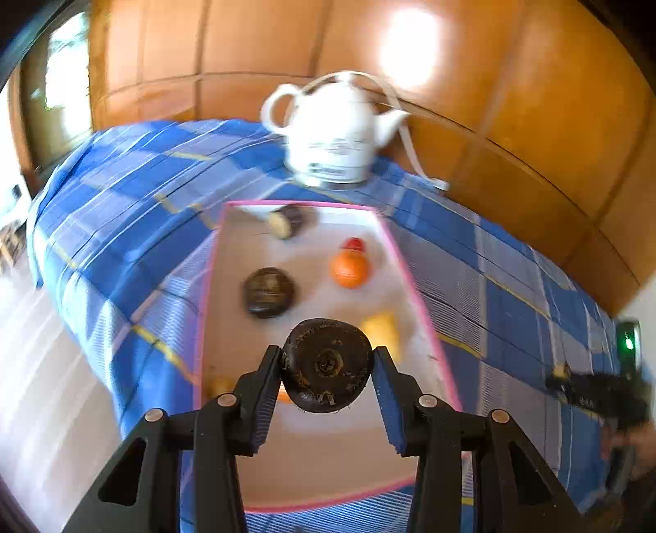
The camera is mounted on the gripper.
I need the 3D location of the white electric kettle in the camera's coordinate frame (x right, y forward, z up). What is it in cm? -> (1.4, 32.1, 22.3)
